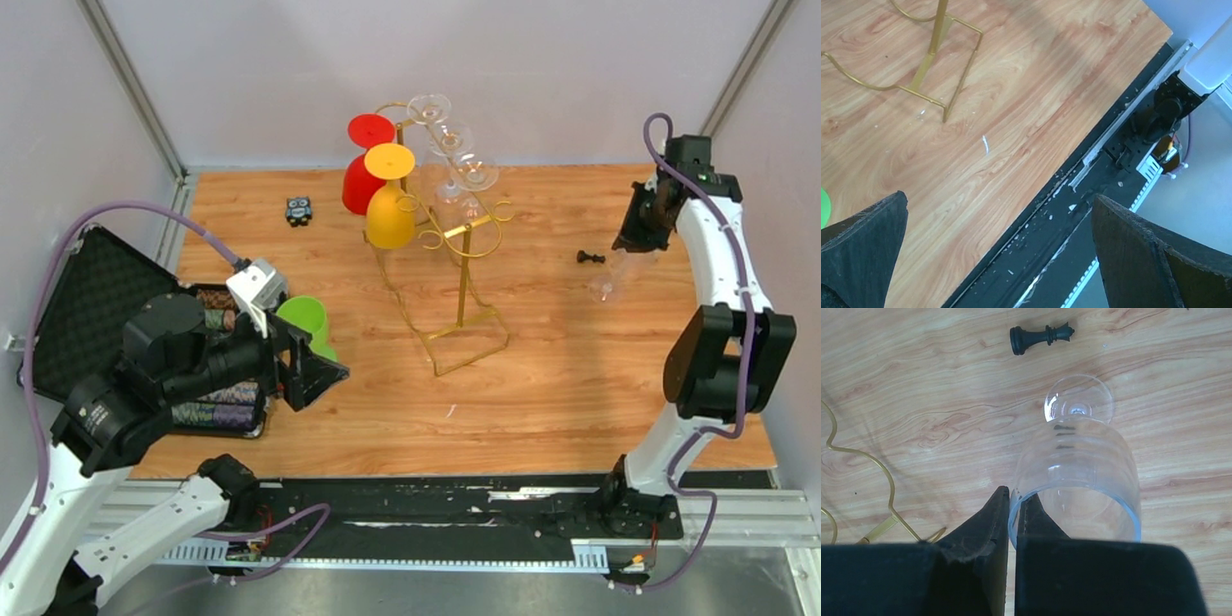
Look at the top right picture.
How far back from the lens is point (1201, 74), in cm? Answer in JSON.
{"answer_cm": 48.3}
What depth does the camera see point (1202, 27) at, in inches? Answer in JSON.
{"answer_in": 30.1}
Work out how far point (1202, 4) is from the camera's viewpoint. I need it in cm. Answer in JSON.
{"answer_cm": 73.4}
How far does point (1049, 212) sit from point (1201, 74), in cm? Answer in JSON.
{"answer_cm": 29.7}
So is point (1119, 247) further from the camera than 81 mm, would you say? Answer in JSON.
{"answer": true}
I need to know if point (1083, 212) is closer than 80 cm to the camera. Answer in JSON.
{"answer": true}
